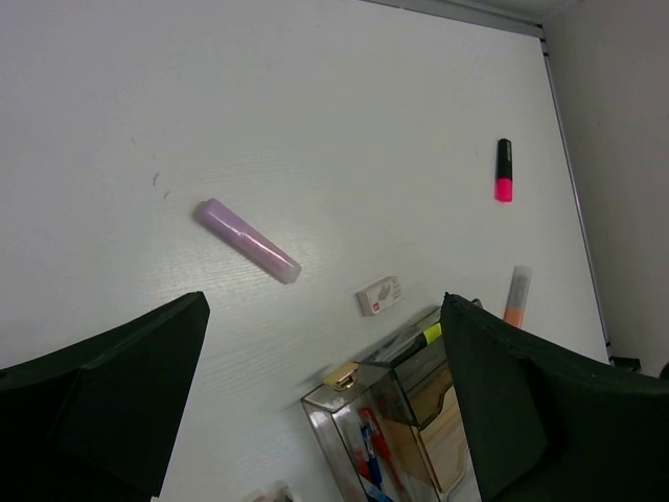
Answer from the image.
Query: Is the width of the white eraser @ 382,295 above 0.7 inches?
Result: yes
Query: Who's closer to the camera, the white eraser @ 382,295 or the orange highlighter @ 514,313?
Result: the white eraser
Query: Tell me the width of the purple highlighter @ 212,213 in the real world.
Result: I'd put it at 1.0 inches.
Query: how big is the purple highlighter @ 212,213 lengthwise
Result: Around 4.7 inches, longest side.
Query: Which is at less depth: the purple highlighter @ 212,213 or the blue pen?
Result: The purple highlighter is nearer the lens.
Query: If you stretched a string from the orange highlighter @ 514,313 straight to the purple highlighter @ 212,213, how long would it be?
Result: I get 18.7 inches.
